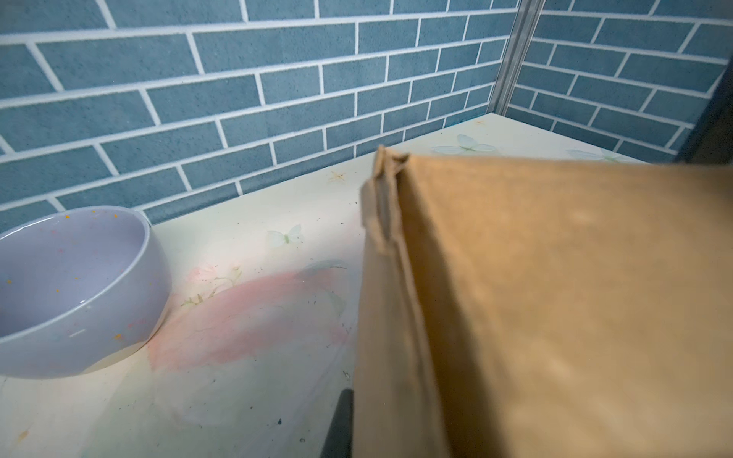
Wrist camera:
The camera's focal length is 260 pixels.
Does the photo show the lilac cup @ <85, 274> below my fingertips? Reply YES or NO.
NO.
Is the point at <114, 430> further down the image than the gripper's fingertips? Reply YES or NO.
YES.
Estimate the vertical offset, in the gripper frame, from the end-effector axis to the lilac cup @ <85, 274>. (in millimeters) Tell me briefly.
Move 30mm down.
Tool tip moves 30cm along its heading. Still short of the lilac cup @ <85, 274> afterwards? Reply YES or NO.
NO
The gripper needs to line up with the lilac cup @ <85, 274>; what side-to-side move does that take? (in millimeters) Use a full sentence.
Measured left/right from the fingertips, the lilac cup @ <85, 274> sits 236mm left.
